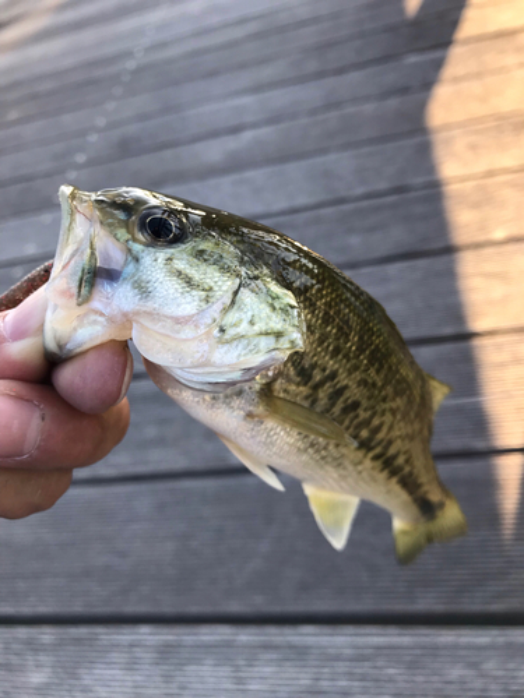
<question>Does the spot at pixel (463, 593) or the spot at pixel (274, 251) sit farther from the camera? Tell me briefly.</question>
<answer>The spot at pixel (463, 593) sits farther back.</answer>
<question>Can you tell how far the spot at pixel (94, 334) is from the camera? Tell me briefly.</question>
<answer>Its depth is about 17.8cm.</answer>
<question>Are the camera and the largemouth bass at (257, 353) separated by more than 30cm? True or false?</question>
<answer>False</answer>
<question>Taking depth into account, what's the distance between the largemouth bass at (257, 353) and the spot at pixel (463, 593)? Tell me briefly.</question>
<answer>~14.5cm</answer>
